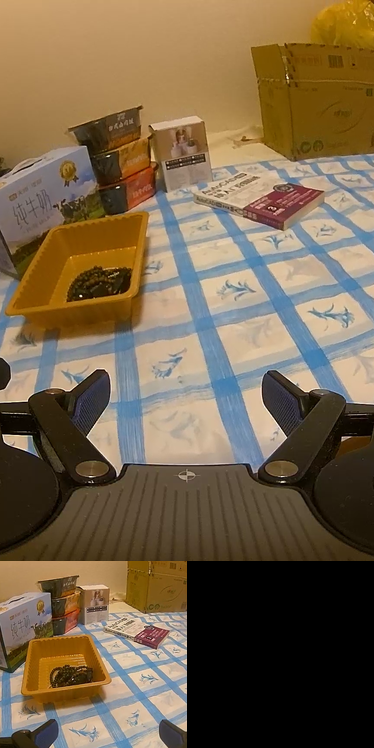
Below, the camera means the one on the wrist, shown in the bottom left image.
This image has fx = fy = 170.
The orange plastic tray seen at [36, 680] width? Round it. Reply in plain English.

In reality, the orange plastic tray seen at [36, 680] is 0.22 meters wide.

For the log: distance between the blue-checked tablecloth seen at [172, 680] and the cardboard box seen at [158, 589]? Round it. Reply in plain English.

The distance from the blue-checked tablecloth seen at [172, 680] to the cardboard box seen at [158, 589] is 0.74 meters.

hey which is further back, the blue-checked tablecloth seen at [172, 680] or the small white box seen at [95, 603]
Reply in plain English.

When the blue-checked tablecloth seen at [172, 680] and the small white box seen at [95, 603] are compared by camera distance, the farther is the small white box.

